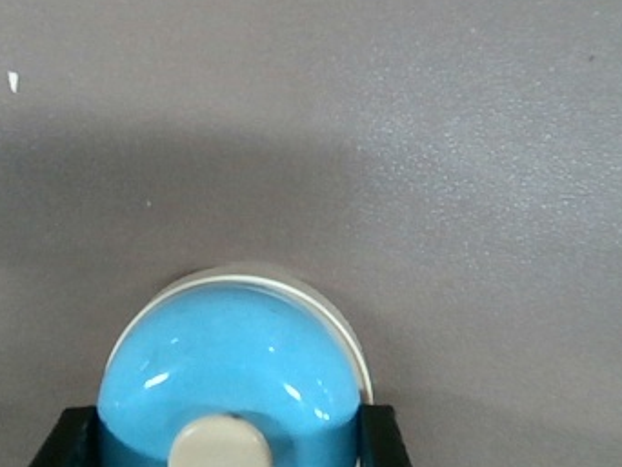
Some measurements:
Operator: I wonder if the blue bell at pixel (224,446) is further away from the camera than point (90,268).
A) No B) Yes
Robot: A
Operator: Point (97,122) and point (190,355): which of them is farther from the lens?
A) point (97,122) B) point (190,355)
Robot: A
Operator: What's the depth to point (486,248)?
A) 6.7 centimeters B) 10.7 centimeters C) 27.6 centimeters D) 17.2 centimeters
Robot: D
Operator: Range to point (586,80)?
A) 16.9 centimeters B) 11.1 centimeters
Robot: A
